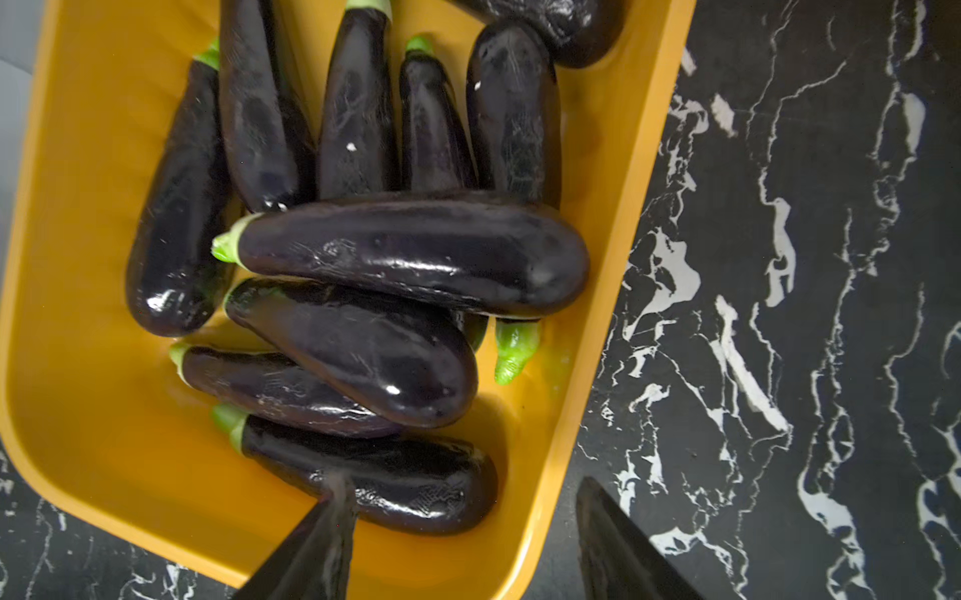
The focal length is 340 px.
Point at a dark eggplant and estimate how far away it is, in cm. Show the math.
Pixel: (268, 144)
Edge pixels: (221, 112), (295, 95)
Size in pixels = sqrt((295 - 221)**2 + (112 - 95)**2) = 76 px
Real size ~ 3.7 cm
Depth = focal length * real size / size in pixels = 340 * 3.7 / 76 = 16.6 cm
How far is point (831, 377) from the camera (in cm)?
17.4
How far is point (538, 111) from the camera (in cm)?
14.8
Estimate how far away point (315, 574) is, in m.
0.071
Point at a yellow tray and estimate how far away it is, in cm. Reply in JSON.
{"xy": [115, 444], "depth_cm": 17.2}
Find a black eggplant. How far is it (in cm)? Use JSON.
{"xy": [425, 486], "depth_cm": 16.0}
